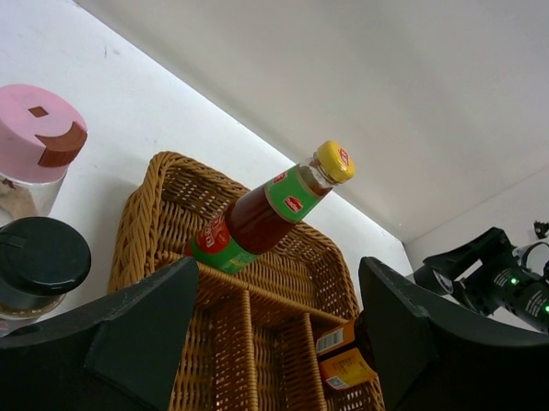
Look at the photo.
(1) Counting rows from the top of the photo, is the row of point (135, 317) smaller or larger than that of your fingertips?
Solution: Larger.
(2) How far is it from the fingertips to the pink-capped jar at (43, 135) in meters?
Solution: Approximately 0.151 m.
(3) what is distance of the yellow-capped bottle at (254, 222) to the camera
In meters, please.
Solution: Approximately 0.289 m.
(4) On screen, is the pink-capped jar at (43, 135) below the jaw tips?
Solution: No.
